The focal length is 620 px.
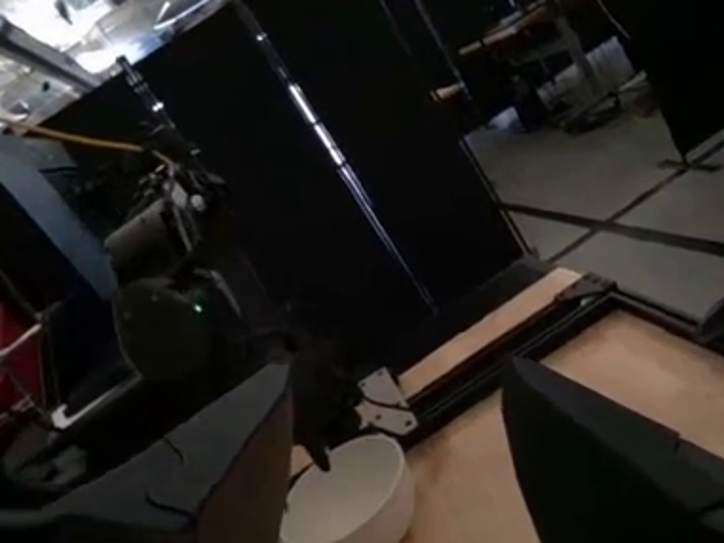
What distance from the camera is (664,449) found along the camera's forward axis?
0.072 m

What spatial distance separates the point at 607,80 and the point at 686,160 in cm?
159.3

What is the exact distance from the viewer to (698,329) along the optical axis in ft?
2.011

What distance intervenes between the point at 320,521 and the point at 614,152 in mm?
3670

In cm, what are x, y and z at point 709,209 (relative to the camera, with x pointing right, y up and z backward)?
(144.2, 25.6, -263.1)

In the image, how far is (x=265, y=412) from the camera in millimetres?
83

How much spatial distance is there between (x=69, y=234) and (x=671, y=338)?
94.3 centimetres

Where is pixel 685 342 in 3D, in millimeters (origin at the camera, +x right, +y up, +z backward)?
(330, -73, -646)

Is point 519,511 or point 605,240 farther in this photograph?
point 605,240

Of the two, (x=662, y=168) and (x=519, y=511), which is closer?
(x=519, y=511)

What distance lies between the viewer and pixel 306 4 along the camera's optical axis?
255.5 centimetres

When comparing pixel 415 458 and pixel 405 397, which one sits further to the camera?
pixel 405 397

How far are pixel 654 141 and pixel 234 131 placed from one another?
2.450m

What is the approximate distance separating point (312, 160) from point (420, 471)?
208.1 cm

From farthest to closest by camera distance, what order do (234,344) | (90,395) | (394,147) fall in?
(394,147)
(90,395)
(234,344)

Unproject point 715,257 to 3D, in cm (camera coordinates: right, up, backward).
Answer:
(128.3, 5.1, -230.2)

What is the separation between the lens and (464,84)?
188.65 inches

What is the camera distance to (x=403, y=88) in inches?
105.02

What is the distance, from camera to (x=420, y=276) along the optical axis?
110.65 inches

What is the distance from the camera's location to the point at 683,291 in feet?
7.323

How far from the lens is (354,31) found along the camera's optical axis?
2.600m

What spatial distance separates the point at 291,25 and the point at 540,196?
1990 mm

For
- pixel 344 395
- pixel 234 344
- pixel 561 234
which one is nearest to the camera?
pixel 234 344
